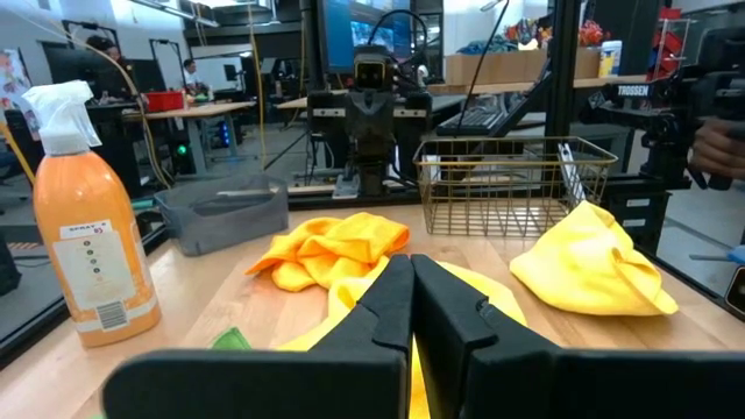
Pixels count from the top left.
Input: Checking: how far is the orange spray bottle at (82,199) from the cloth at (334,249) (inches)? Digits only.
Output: 10.6
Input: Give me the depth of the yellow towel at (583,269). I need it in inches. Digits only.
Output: 14.9
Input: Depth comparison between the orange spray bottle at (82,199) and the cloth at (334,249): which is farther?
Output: cloth
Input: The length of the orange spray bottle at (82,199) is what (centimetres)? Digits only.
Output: 25.5
